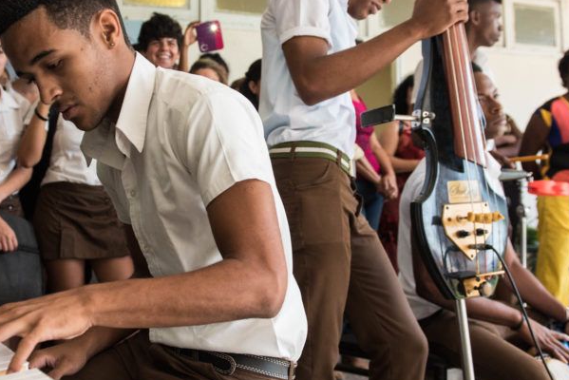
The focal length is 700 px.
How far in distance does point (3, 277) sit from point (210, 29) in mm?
1680

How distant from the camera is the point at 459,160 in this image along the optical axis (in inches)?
76.7

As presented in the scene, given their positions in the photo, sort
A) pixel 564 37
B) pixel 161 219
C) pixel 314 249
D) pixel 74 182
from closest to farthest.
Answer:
pixel 161 219 → pixel 314 249 → pixel 74 182 → pixel 564 37

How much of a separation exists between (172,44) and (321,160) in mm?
1672

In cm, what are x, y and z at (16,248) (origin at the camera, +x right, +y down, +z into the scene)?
(-107, 23, 271)

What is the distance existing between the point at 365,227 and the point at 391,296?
0.74 feet

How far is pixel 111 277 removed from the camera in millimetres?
2988

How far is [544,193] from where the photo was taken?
291 centimetres

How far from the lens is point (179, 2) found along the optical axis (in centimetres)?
661

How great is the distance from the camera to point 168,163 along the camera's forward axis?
129 cm

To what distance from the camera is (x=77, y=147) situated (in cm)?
297

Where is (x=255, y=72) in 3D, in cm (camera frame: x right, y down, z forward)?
(-17, -65, 385)

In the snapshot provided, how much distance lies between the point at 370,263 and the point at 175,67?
184 cm

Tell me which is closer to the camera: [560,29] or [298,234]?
[298,234]

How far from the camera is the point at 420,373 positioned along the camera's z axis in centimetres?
213

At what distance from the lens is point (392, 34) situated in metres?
2.00

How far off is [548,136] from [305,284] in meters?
2.74

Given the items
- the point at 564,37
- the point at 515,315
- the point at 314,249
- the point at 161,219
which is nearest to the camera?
the point at 161,219

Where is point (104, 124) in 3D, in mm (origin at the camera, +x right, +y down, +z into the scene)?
(-369, -134, 1404)

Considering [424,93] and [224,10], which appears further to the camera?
[224,10]

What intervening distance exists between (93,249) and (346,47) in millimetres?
1410

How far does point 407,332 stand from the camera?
212 centimetres

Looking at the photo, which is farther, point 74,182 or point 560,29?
point 560,29
